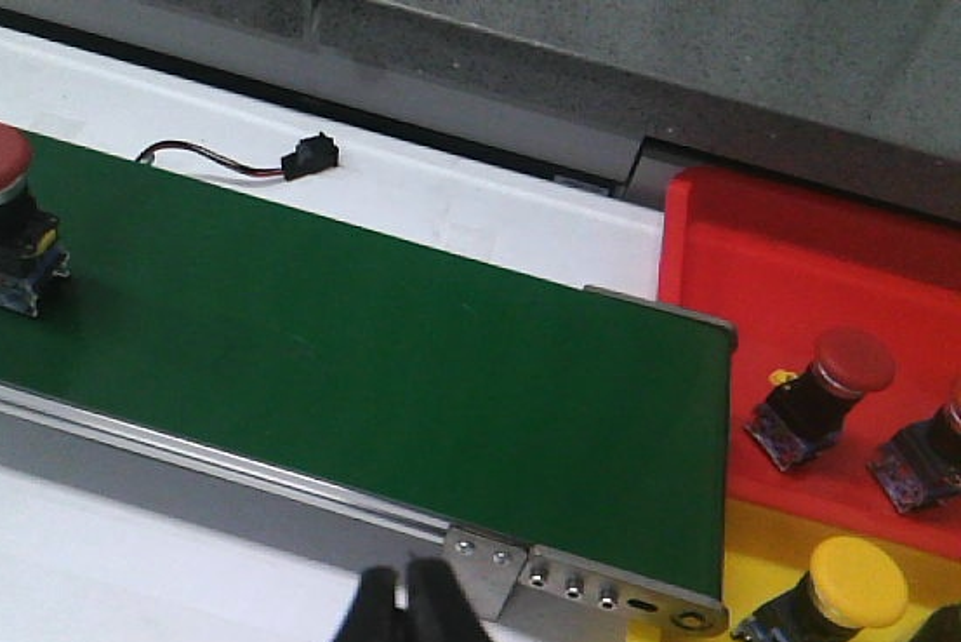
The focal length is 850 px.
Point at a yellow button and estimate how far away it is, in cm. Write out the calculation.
Location: (859, 583)
Edges: (812, 581), (906, 581)
Size in the image = 906 - 812 = 94 px
Physical size ≈ 3.6 cm
Distance = focal length · physical size / size in the image = 850 · 3.6 / 94 = 32.6 cm
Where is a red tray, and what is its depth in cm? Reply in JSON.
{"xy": [789, 261], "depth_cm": 56.0}
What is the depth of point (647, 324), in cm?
41.8
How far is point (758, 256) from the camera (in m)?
0.560
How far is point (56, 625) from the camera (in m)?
0.367
